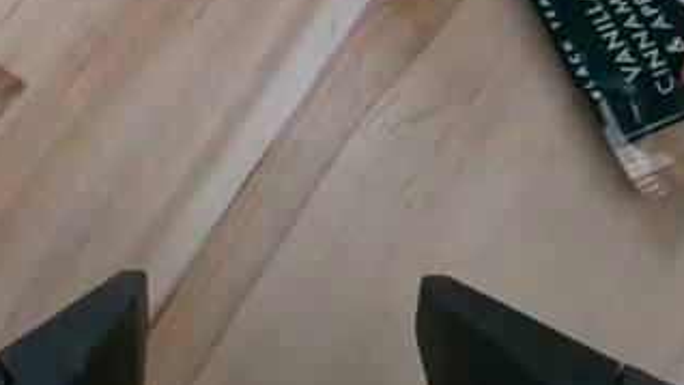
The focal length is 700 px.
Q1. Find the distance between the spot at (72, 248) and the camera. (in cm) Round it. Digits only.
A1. 12

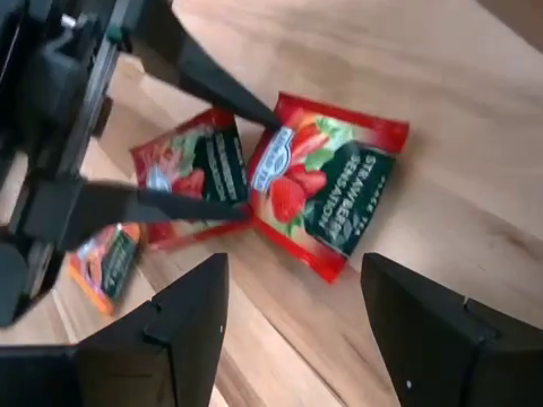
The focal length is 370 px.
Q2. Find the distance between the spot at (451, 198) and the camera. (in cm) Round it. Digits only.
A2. 13

